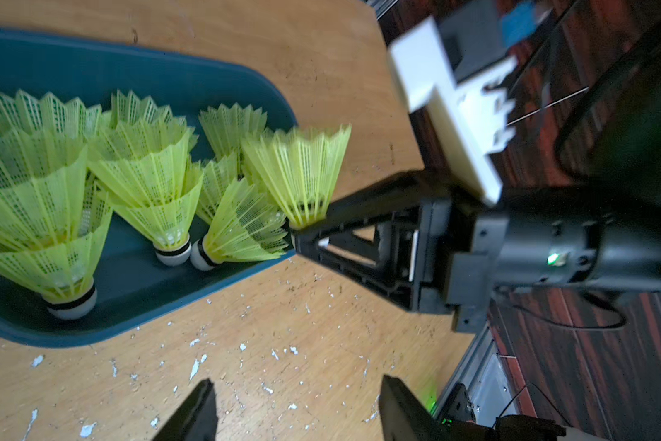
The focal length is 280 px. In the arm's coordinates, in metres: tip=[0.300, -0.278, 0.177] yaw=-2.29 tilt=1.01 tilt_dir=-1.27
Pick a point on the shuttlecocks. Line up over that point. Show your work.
Shuttlecocks: at (28, 197)
Spot straight below the gripper: (153, 361)
Gap right in the picture ≈ -0.085 m
Gap up in the picture ≈ 0.069 m
Picture right, in the arm's axes = (cos(yaw), sin(yaw)) = (cos(-2.29), sin(-2.29)) = (-0.659, -0.752)
Picture up, in the arm's axes = (-sin(yaw), cos(yaw)) = (0.752, -0.659)
Move = gap right × picture right + gap up × picture up = -0.085 × (-0.659, -0.752) + 0.069 × (0.752, -0.659) = (0.108, 0.018) m
New position = tip + move = (0.300, -0.278) + (0.108, 0.018) = (0.408, -0.260) m
Distance to move = √(0.108² + 0.018²) = 0.109 m
Lined up before the move (within 0.02 m)? 0.109 ≥ 0.02, so no
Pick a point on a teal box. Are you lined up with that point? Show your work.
Teal box: at (15, 54)
Spot straight below the gripper: (153, 361)
Gap right in the picture ≈ -0.111 m
Gap up in the picture ≈ 0.158 m
Picture right, in the arm's axes = (cos(yaw), sin(yaw)) = (cos(-2.29), sin(-2.29)) = (-0.659, -0.752)
Picture up, in the arm's axes = (-sin(yaw), cos(yaw)) = (0.752, -0.659)
Move = gap right × picture right + gap up × picture up = -0.111 × (-0.659, -0.752) + 0.158 × (0.752, -0.659) = (0.192, -0.021) m
New position = tip + move = (0.300, -0.278) + (0.192, -0.021) = (0.492, -0.299) m
Distance to move = √(0.192² + (-0.021)²) = 0.193 m
Lined up (within 0.02 m)? 0.193 ≥ 0.02, so no
